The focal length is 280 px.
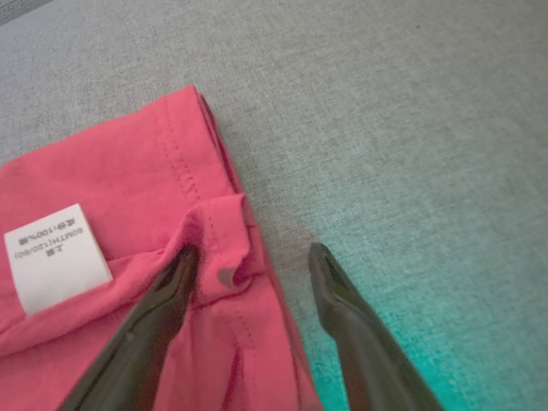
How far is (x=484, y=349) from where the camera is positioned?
0.09m

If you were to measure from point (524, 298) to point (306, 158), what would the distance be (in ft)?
0.27

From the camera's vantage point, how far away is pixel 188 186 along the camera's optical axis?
10.5cm

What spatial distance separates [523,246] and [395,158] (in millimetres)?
49

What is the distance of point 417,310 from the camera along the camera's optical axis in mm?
95

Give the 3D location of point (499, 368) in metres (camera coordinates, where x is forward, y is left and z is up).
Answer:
(0.088, -0.067, -0.048)

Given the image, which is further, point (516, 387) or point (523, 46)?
point (523, 46)

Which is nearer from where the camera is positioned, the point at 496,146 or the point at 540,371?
the point at 540,371

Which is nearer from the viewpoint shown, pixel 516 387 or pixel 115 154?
pixel 516 387

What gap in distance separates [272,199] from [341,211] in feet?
0.08

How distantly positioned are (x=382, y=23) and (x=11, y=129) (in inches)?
7.94

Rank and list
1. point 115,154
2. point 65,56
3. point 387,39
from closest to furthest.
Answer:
point 115,154
point 387,39
point 65,56

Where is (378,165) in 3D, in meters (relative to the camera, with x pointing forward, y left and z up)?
(0.112, -0.039, 0.015)

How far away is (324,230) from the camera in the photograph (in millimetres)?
105

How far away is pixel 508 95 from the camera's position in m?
0.12

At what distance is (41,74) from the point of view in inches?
6.21

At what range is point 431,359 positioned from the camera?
0.297 feet

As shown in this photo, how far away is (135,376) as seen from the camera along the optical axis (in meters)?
0.06

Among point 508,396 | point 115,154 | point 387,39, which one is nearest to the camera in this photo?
point 508,396

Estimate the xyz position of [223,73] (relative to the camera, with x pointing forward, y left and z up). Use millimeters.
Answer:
(136, 25, 64)

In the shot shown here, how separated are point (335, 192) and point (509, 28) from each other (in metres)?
0.11

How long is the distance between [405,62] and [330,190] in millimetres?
67

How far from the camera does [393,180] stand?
109mm
